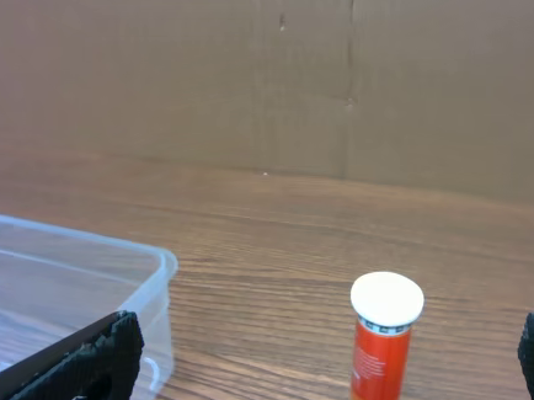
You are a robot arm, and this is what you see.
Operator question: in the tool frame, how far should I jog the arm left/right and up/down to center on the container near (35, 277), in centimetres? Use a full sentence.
The gripper should go 24.5 cm to the left and 13.5 cm down.

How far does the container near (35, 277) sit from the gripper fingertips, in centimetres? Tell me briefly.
roughly 34.3 cm

